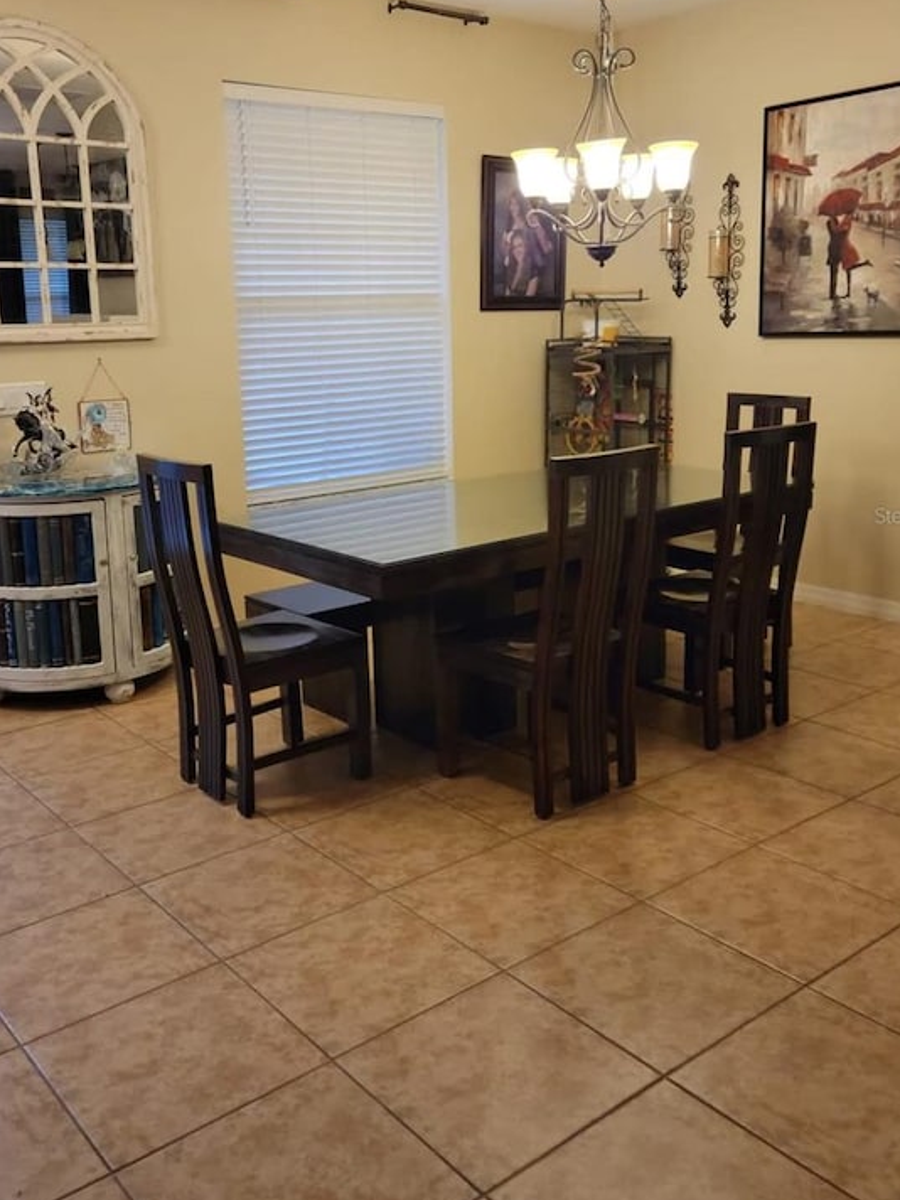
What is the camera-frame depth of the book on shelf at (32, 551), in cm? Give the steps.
Edge pixels: (28, 517), (32, 586)
Real size across the view ≈ 23.3 cm
Apparent size = √((32 - 28)² + (586 - 517)²) = 69 px
Focal length ≈ 1090 px
Distance from the camera = focal length · real size / apparent size = 1090 · 23.3 / 69 = 368.1 cm
